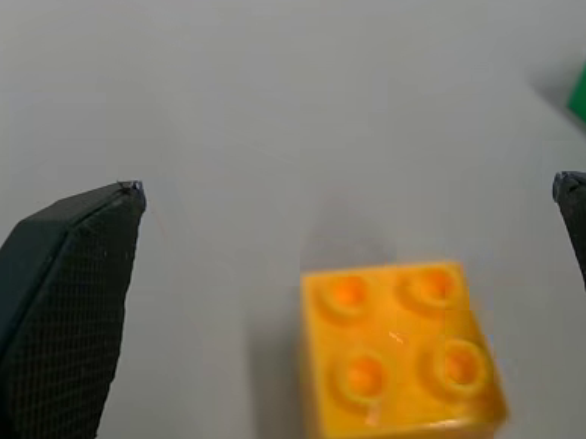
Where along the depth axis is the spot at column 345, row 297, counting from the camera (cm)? 11.5 centimetres
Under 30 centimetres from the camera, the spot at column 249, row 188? yes
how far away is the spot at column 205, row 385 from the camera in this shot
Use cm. 13.4 centimetres
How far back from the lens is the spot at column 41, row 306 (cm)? 6.5 centimetres
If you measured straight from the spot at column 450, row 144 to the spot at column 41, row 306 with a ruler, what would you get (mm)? 145 millimetres
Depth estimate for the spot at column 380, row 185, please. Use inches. 6.8 inches
